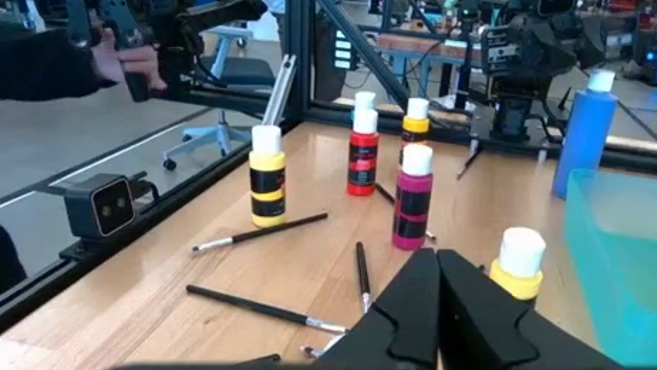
With respect to the gripper tips, the lateral displacement of the yellow bottle at pixel (266,155) is 13.4 centimeters left.
Measured at the fingertips, my distance to the tall pink bottle at pixel (415,177) is 31.8 centimeters.
The yellow bottle at pixel (266,155) lies ahead of the gripper tips, along the gripper axis, by 32.4 centimeters.
